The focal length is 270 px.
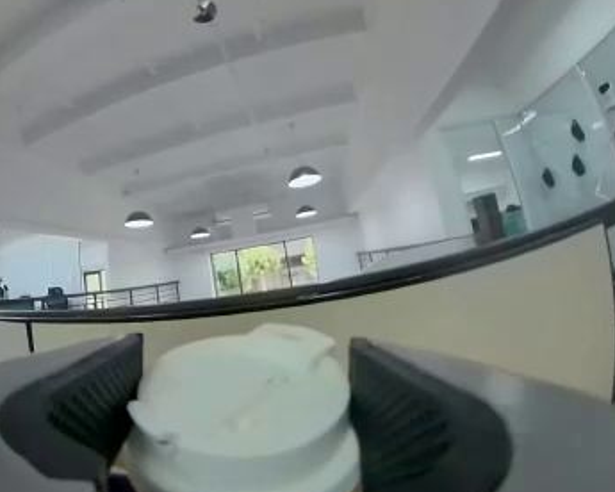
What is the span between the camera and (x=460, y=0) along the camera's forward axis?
131.0cm

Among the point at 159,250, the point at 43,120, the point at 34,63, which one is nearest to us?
the point at 34,63

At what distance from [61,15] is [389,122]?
3953mm

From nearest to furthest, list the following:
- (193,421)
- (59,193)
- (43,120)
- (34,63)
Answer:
(193,421)
(34,63)
(43,120)
(59,193)

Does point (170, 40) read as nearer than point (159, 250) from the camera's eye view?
Yes

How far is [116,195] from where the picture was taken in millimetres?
4929

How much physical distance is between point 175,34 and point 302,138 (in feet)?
9.590

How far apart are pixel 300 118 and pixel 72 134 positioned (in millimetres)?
3809

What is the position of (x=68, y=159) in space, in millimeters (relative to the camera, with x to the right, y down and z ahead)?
(-4191, -1453, 3402)

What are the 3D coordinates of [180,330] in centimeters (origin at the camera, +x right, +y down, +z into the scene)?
(-29.1, 21.1, 58.7)

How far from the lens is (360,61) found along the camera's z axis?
3.329m

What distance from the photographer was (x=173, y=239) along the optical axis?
580.9 centimetres

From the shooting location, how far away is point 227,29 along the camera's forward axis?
2.387 m

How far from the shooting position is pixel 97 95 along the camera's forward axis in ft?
8.454

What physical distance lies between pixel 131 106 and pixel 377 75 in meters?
3.450

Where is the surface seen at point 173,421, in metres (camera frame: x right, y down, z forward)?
(-0.035, 0.052, 0.065)

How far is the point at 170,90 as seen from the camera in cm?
290.7

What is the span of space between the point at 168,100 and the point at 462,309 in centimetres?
399.0

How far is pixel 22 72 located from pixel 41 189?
2.493 meters

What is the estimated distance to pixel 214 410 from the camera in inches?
2.76

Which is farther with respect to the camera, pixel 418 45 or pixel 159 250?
pixel 159 250

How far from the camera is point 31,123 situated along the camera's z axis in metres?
2.398
